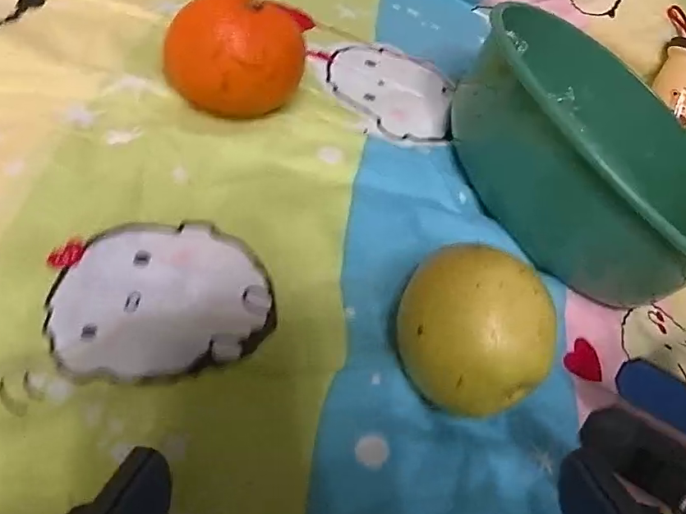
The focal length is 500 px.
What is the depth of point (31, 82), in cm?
16.2
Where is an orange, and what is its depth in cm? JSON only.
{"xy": [234, 49], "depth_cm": 17.6}
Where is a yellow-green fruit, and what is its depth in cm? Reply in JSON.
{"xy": [476, 320], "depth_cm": 14.6}
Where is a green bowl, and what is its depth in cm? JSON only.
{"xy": [608, 194], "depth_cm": 19.3}
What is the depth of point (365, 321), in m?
0.18
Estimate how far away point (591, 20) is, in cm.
47.9
